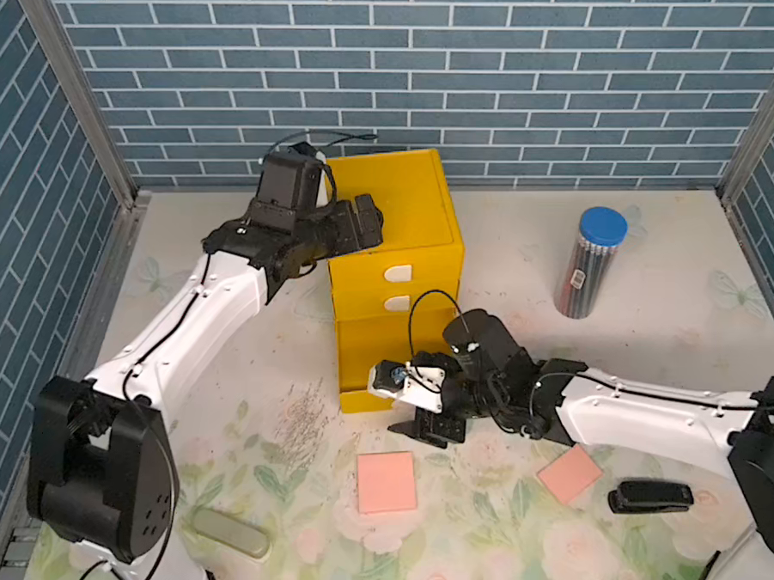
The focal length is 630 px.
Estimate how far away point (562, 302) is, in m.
1.048
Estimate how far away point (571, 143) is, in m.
1.184
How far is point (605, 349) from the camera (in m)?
1.005
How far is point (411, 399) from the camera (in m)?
0.745
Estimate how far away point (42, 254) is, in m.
0.991
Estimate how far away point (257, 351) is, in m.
1.016
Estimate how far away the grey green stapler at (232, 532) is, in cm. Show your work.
Actual size ~ 11.0 cm
Edges: (194, 517), (270, 546)
Size in pixels = sqrt((270 - 194)**2 + (546 - 517)**2) = 81 px
Distance = focal length * actual size / size in pixels = 630 * 11.0 / 81 = 85.6 cm
